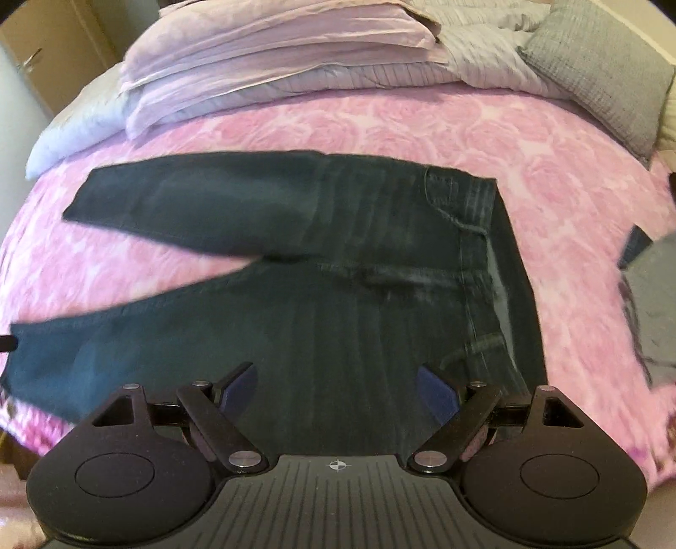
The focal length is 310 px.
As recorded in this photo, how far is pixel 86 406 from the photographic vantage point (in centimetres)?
35.8

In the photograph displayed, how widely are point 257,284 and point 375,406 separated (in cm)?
21.6

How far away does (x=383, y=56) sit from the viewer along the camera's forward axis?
51.8cm

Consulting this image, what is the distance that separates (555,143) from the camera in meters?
0.495

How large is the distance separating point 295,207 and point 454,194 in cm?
24.6

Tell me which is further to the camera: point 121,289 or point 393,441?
point 121,289

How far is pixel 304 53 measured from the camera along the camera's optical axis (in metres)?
0.510

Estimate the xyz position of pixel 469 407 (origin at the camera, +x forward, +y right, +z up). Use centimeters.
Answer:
(7.6, 3.6, -3.2)

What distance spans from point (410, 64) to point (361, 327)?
57.0 cm

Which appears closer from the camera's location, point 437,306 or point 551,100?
point 437,306

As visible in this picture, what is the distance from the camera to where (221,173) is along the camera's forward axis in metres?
0.532

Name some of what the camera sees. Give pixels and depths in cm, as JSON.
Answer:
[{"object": "bed", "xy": [423, 123], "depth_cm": 54.1}]

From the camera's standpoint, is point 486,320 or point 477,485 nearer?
point 477,485

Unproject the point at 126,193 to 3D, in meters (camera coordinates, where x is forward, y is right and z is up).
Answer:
(0.570, -0.470, 0.220)

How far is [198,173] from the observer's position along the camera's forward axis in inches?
21.47

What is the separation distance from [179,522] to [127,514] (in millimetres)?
10

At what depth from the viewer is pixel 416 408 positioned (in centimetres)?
30.8

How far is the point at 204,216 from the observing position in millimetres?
490
